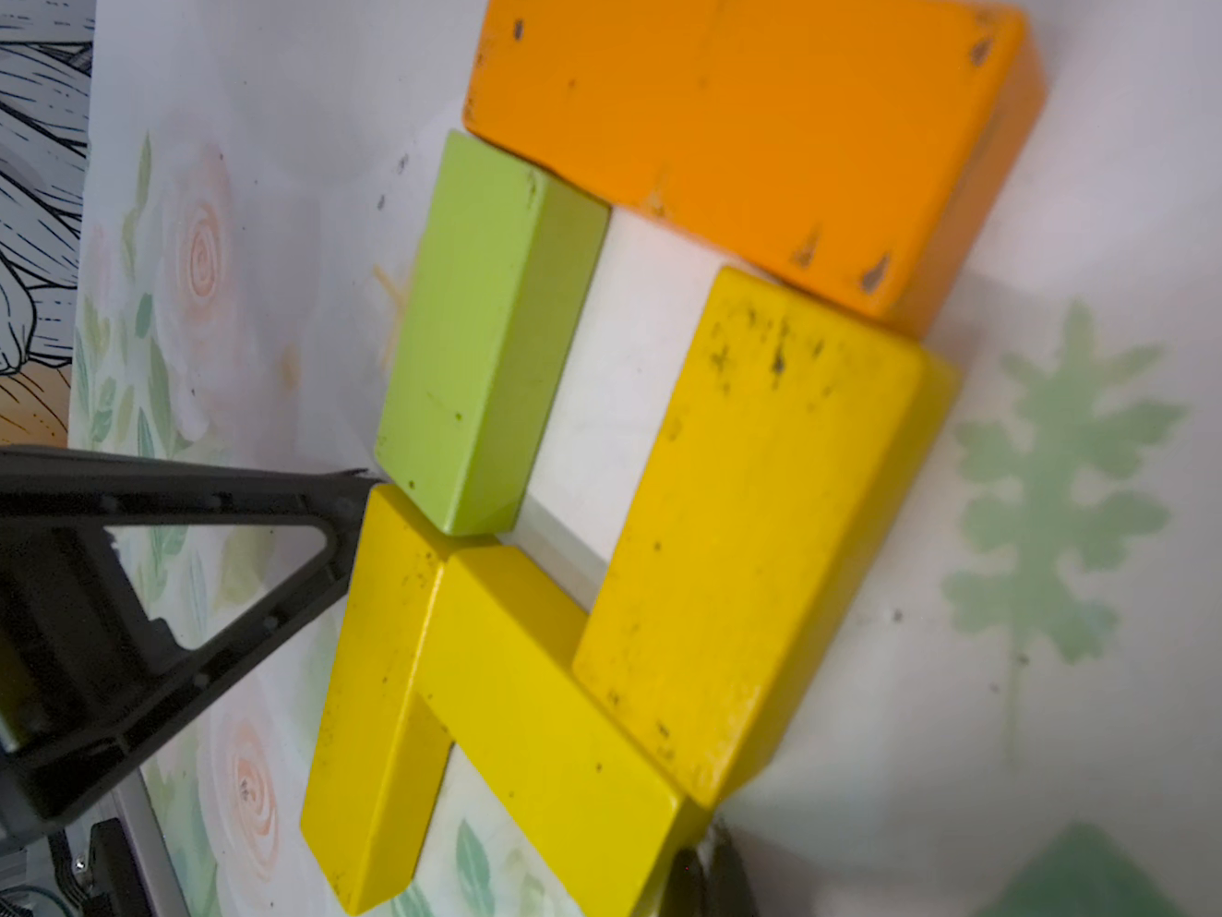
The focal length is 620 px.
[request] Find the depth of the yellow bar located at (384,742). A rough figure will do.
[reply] 13 cm.
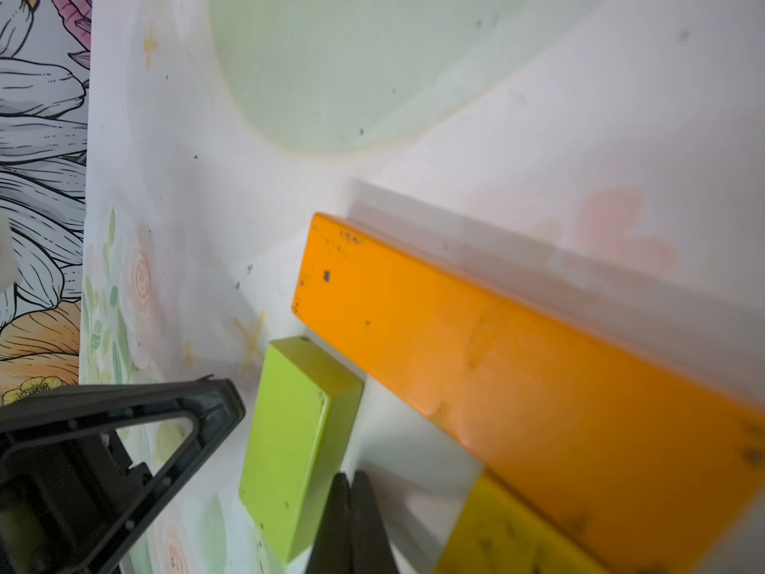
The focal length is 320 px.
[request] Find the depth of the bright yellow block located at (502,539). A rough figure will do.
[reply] 6 cm.
